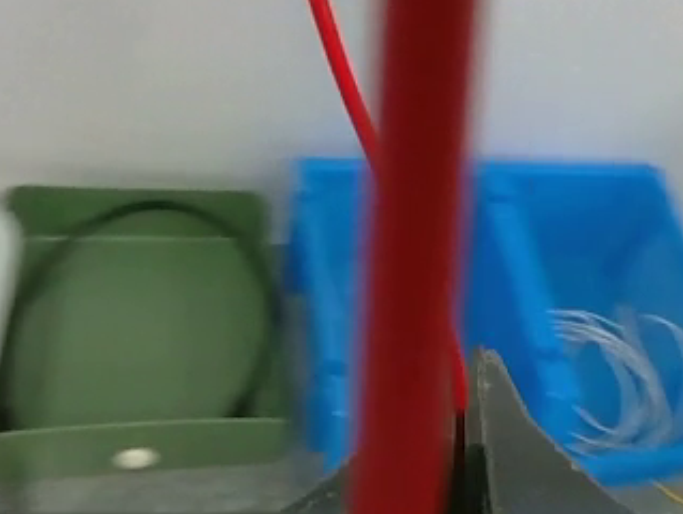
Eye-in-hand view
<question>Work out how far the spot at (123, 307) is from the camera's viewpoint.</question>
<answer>~0.646 meters</answer>
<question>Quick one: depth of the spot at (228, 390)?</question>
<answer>~0.618 meters</answer>
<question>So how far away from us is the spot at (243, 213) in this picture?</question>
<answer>~0.671 meters</answer>
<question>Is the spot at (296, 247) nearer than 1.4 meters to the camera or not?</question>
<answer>yep</answer>
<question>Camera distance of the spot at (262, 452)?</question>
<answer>~0.574 meters</answer>
